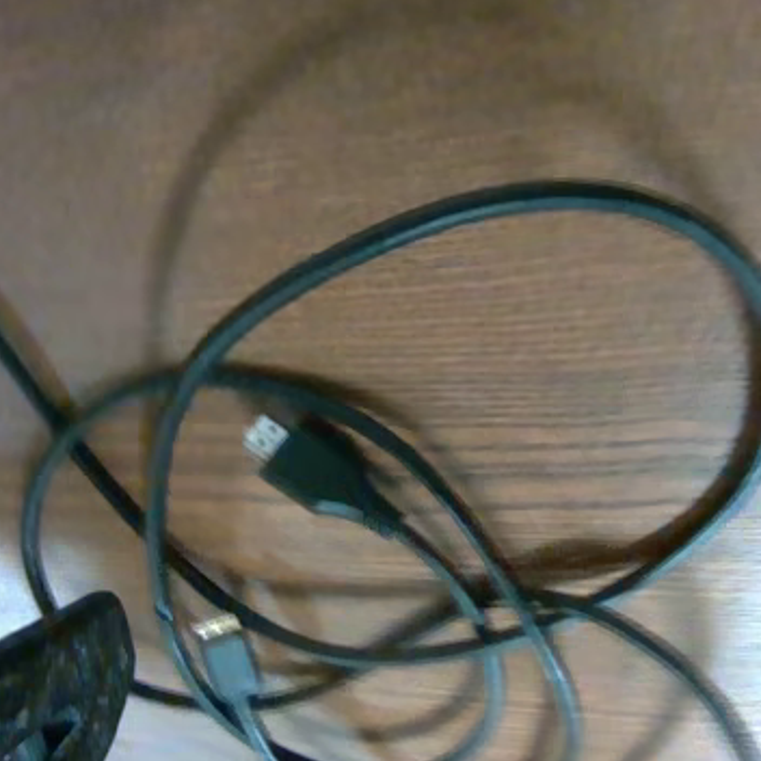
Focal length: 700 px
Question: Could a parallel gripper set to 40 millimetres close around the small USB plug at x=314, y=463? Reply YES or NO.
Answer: YES

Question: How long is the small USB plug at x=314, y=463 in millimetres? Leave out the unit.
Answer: 55

